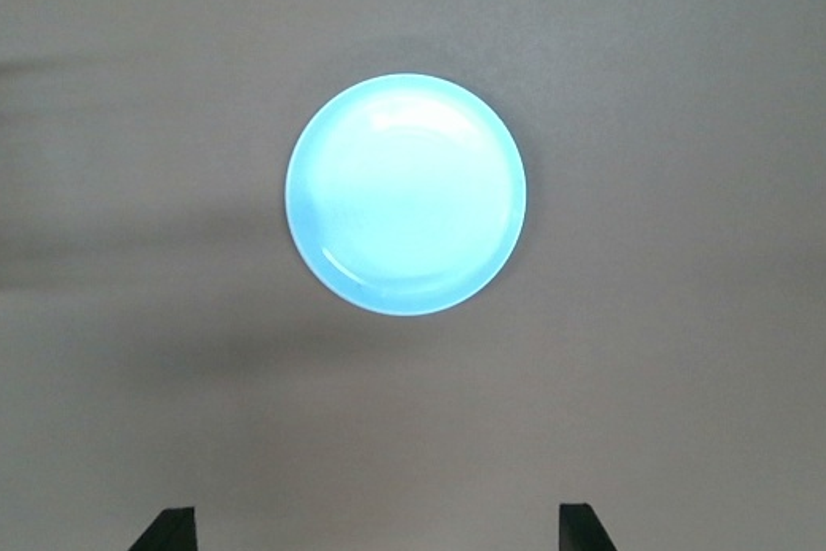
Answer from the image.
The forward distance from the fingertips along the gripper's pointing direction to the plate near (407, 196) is 33.8 centimetres.
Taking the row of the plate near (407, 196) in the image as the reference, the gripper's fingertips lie below it.
